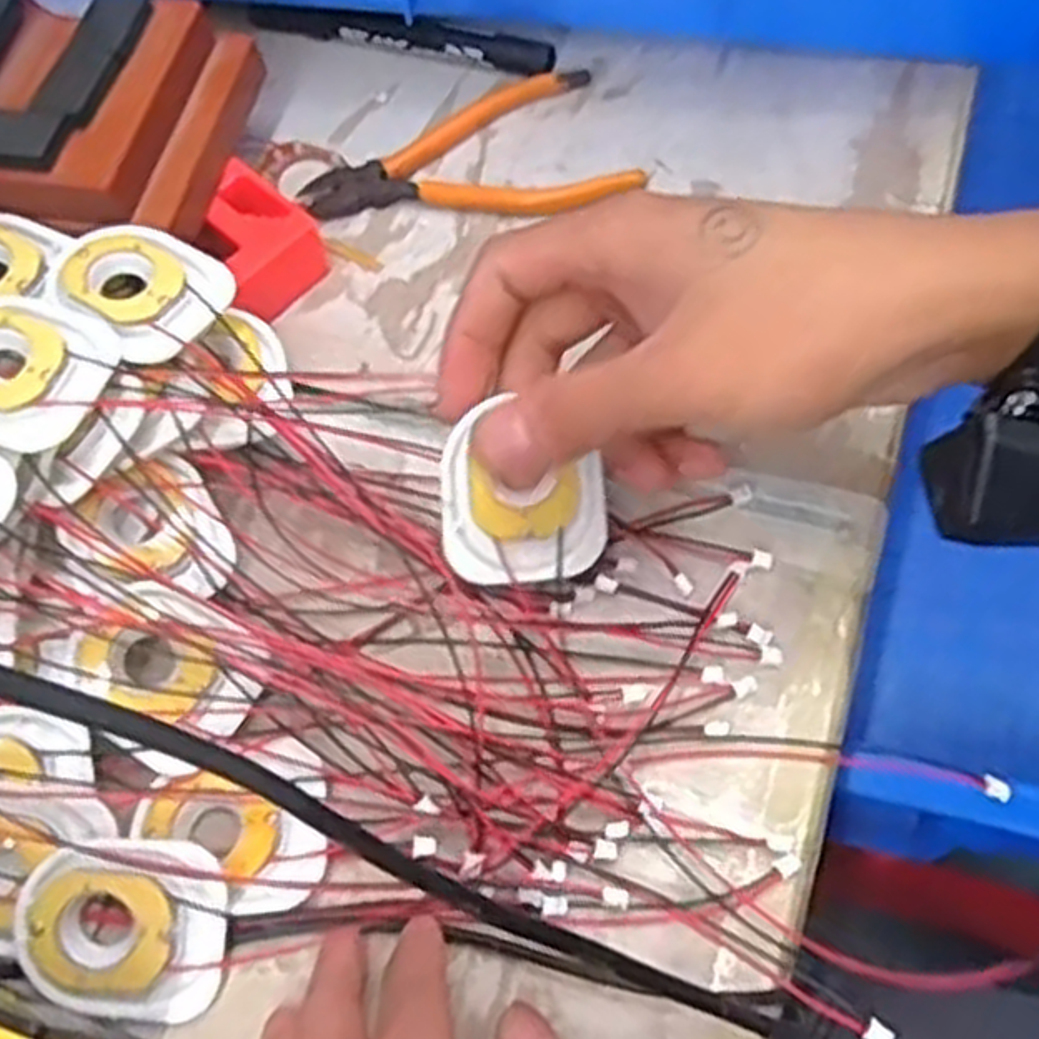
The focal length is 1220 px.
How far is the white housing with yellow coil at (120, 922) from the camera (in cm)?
34.3
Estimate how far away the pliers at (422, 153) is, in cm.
48.7
